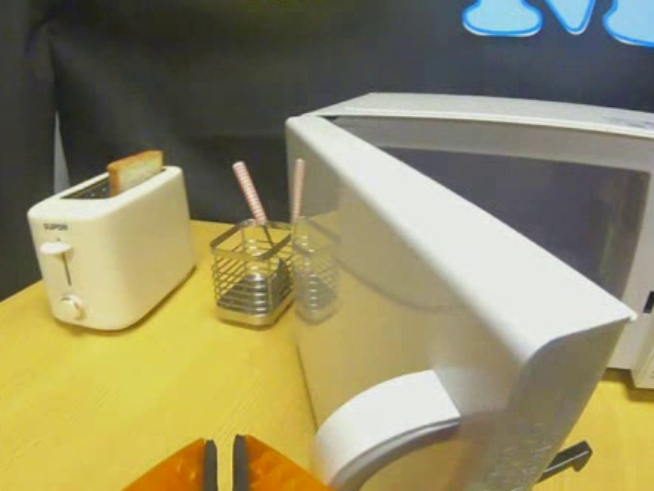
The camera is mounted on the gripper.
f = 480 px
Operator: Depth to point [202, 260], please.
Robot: 26.4 in.
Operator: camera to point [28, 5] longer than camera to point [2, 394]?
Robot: Yes.
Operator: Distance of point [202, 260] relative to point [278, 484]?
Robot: 23.1 in.
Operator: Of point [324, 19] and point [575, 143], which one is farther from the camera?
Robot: Point [324, 19].
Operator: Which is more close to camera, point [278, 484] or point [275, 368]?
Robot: Point [278, 484].
